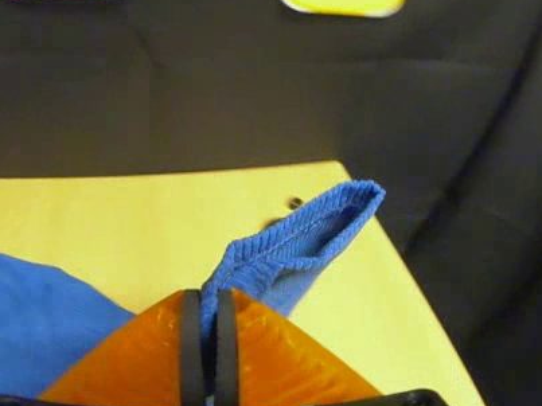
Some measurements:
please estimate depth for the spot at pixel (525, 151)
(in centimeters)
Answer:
Maybe 68.5 centimeters.
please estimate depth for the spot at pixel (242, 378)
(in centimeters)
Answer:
Maybe 10.1 centimeters.
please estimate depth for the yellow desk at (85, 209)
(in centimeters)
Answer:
Maybe 55.2 centimeters.
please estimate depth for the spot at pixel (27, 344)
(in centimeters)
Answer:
Maybe 36.6 centimeters.
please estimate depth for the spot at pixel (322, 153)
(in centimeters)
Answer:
Maybe 68.1 centimeters.
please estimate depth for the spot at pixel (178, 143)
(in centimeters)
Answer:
Maybe 59.3 centimeters.
